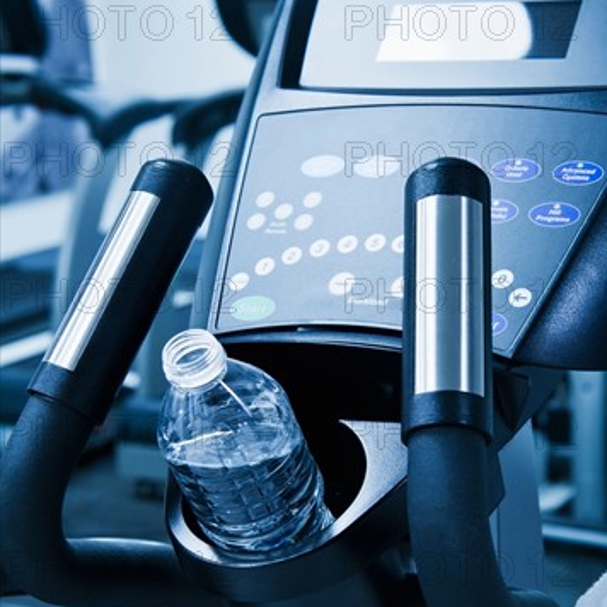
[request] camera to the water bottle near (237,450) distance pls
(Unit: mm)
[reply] Around 896 millimetres.
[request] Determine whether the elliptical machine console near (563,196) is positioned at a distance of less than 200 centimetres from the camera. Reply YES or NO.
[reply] YES.
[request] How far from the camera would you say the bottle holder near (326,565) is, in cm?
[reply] Around 90.9 centimetres.
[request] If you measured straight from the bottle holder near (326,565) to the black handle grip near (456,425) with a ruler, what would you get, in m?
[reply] Around 0.100 metres.
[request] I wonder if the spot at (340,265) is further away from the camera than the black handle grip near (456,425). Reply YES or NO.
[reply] YES.
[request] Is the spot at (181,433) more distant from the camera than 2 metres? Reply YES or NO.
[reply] NO.
